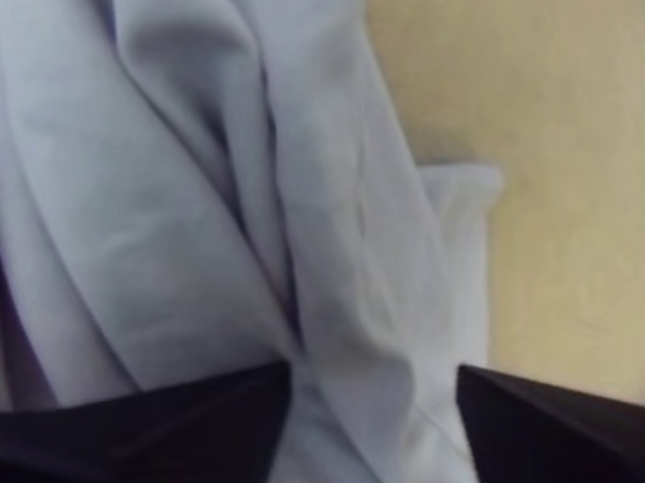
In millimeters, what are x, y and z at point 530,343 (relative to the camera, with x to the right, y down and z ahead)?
(90, 45, 187)

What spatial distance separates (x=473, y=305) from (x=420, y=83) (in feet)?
0.270

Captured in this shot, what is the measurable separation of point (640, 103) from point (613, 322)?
125 mm

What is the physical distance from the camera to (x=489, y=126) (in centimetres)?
16.4

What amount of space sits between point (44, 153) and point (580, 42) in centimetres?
21.9

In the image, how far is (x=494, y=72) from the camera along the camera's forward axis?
0.163 m

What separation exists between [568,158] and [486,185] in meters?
0.057

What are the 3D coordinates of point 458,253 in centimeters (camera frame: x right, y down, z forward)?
(4.7, 0.4, 15.8)

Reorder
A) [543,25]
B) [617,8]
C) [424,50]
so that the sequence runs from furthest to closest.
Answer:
[617,8]
[543,25]
[424,50]

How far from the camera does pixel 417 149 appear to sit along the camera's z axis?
0.500 ft

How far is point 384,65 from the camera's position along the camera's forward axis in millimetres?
144

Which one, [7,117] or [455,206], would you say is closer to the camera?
[7,117]

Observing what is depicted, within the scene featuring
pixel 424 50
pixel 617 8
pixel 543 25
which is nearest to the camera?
pixel 424 50

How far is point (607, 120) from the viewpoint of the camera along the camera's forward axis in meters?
0.197

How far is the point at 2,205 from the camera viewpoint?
95mm

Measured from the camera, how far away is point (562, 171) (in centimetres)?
18.4

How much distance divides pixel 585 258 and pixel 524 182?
0.059 metres

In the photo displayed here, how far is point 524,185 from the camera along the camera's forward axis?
6.89 inches

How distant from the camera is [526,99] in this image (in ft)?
0.561

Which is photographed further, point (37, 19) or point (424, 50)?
point (424, 50)

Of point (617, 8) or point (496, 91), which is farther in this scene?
point (617, 8)

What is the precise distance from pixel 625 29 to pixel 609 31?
0.021 m

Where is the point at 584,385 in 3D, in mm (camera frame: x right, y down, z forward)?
(136, 76, 210)
